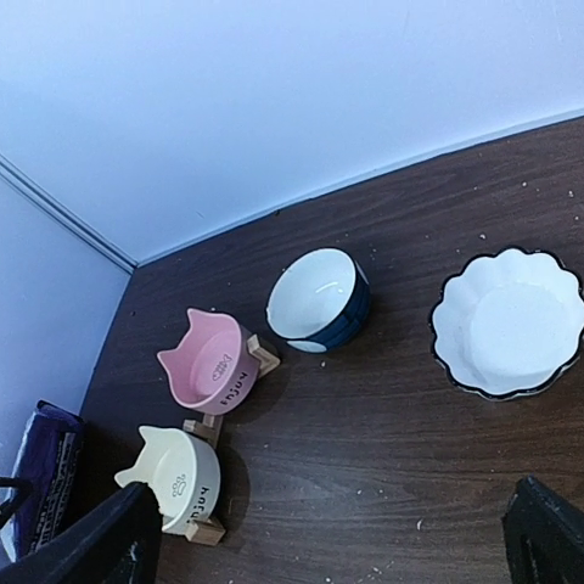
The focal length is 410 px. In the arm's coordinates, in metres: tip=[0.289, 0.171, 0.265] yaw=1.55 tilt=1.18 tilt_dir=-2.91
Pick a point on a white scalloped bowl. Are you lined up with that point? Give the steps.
White scalloped bowl: at (510, 319)
Where the gripper would land if lowered straight down: (505, 538)
Gap right in the image: about 0.045 m
Gap up in the image: about 0.184 m
Image right, in the arm's axes = (cos(yaw), sin(yaw)) = (cos(1.55), sin(1.55)) = (0.021, 1.000)
Image up, in the arm's axes = (-sin(yaw), cos(yaw)) = (-1.000, 0.021)
Move = gap right * image right + gap up * image up = 0.045 * (0.021, 1.000) + 0.184 * (-1.000, 0.021) = (-0.183, 0.049) m
New position = tip + move = (0.289, 0.171) + (-0.183, 0.049) = (0.106, 0.220) m
Distance to move = sqrt((-0.183)^2 + 0.049^2) = 0.189 m
Lined up (within 0.02 m)? 0.189 >= 0.02, so no
